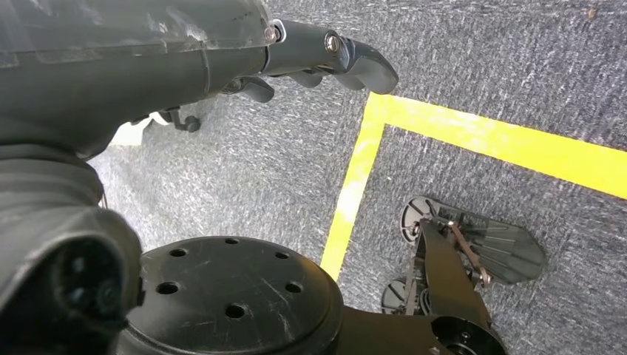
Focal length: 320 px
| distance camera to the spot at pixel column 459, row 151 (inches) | 20 |
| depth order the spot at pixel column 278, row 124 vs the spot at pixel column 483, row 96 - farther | spot at pixel column 278, row 124 |
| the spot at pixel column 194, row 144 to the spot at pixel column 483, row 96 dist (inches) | 36 |
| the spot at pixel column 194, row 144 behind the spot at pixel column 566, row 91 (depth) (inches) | 27 |
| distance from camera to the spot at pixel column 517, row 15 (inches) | 17 |
